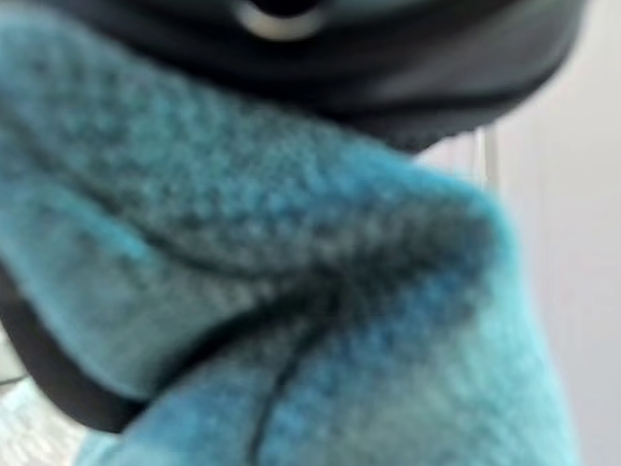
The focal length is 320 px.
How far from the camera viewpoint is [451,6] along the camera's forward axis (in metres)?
0.049

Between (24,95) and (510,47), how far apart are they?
0.258 feet

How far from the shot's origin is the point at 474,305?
0.196 ft

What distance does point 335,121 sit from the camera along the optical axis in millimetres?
60

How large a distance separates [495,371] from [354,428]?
0.092 ft

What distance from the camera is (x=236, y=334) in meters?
0.060

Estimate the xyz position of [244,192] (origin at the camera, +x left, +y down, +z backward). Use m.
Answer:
(0.011, -0.007, -0.054)

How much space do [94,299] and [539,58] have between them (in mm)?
89

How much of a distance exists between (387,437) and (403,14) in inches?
2.64

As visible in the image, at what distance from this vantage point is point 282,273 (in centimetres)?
5.8

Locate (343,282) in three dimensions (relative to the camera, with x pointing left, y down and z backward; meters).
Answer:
(-0.006, 0.009, -0.061)

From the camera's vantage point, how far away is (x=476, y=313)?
0.059 metres

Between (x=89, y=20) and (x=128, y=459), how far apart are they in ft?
0.239

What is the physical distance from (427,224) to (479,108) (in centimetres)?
2.6

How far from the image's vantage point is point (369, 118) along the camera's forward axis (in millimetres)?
61

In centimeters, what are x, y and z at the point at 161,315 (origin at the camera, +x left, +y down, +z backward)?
(2.6, 1.4, -5.7)

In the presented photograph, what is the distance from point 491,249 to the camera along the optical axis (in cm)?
6.1

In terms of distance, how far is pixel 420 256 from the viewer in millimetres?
61
